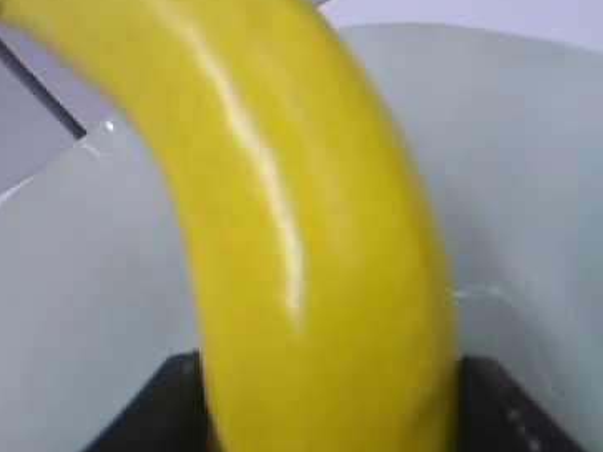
Tell me the distance from the viewpoint to the spot at x=259, y=160.
A) 4.8 centimeters B) 6.9 centimeters C) 9.9 centimeters
Answer:
C) 9.9 centimeters
Could you estimate how far the spot at x=553, y=255 is from the camera?
A) 60.0 centimeters B) 19.9 centimeters C) 11.5 centimeters D) 34.6 centimeters
Answer:
B) 19.9 centimeters
At what distance from the camera does the spot at x=475, y=253 appear?
A) 124.1 centimeters B) 69.5 centimeters C) 38.9 centimeters D) 21.8 centimeters
Answer:
D) 21.8 centimeters
Order the spot at x=240, y=103 and the spot at x=113, y=281 by distance to the camera: which is closest?
A) the spot at x=113, y=281 B) the spot at x=240, y=103
Answer:
B) the spot at x=240, y=103
What's the camera depth reading for the spot at x=426, y=306?
A) 17.2 centimeters B) 5.8 centimeters C) 3.4 centimeters D) 10.0 centimeters
Answer:
D) 10.0 centimeters
Is the separation between the spot at x=346, y=286 and the camera under 4 centimeters?
A) No B) Yes
Answer:
A) No
Distance, the spot at x=553, y=255 to the spot at x=113, y=281?
A) 5.9 centimeters B) 23.1 centimeters C) 45.6 centimeters D) 11.7 centimeters
Answer:
D) 11.7 centimeters
